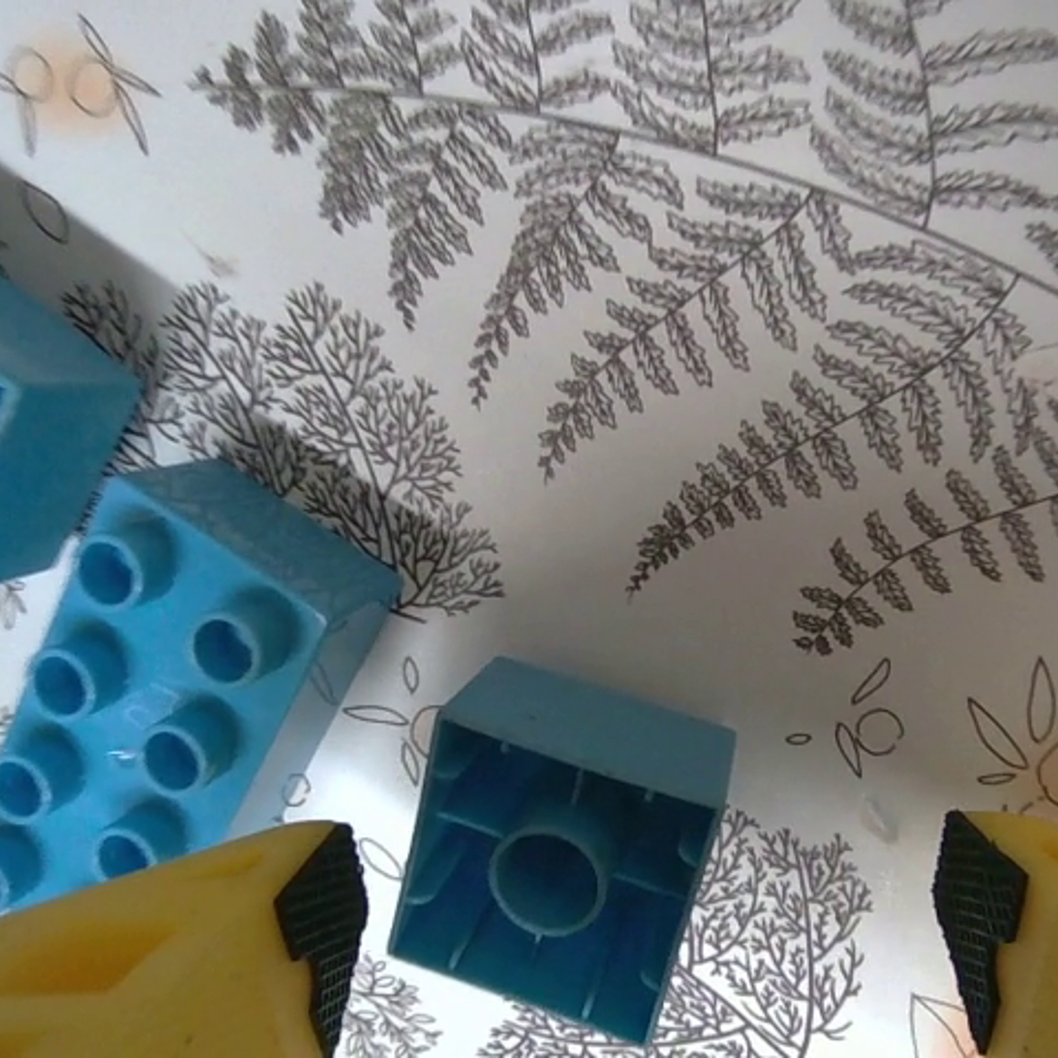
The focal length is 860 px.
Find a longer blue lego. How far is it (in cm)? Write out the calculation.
Position in the image: (159, 684)
Edge pixels: (37, 653), (255, 777)
Size in pixels = sqrt((255 - 37)^2 + (777 - 653)^2) = 251 px
Real size ≈ 2.9 cm
Depth = focal length * real size / size in pixels = 860 * 2.9 / 251 = 9.9 cm
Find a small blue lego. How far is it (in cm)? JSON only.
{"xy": [567, 849], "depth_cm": 10.0}
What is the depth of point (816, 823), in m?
0.110
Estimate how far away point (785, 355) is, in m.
0.100
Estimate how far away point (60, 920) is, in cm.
6.9
